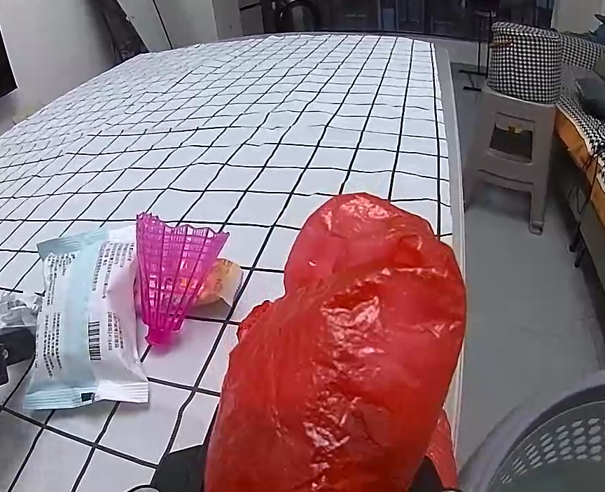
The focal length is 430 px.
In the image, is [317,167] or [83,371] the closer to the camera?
[83,371]

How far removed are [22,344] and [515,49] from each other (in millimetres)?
1554

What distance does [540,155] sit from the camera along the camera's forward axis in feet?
4.579

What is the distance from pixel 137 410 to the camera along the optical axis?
196 mm

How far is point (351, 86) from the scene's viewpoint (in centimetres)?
59.1

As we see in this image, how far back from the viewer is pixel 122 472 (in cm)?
16.8

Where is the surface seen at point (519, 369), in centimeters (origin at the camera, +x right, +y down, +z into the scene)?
(58.8, 31.0, 102.2)

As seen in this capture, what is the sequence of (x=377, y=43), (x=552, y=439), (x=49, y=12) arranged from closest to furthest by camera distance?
1. (x=552, y=439)
2. (x=377, y=43)
3. (x=49, y=12)

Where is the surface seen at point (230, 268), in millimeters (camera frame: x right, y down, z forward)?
(-45, 13, 263)

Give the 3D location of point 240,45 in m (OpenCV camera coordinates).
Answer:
(-0.144, -0.488, 0.955)

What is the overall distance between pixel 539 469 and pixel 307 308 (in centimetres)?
28.4

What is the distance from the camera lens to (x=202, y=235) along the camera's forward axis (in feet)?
0.737

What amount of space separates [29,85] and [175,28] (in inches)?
37.91

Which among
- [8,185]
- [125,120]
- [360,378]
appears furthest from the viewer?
[125,120]

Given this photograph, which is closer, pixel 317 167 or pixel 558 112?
pixel 317 167

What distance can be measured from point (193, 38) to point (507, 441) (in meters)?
2.550

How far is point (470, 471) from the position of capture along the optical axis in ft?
0.583

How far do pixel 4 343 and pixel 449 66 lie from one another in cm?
75.6

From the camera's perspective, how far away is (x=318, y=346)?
76 mm

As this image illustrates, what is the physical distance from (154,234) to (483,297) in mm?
1226

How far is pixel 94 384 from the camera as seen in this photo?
0.631 ft

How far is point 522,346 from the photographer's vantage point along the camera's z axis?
1084 mm

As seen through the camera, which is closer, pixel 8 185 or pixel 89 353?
pixel 89 353
